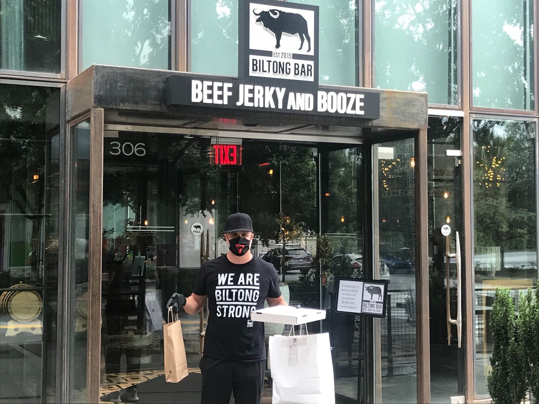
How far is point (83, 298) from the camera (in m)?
5.11
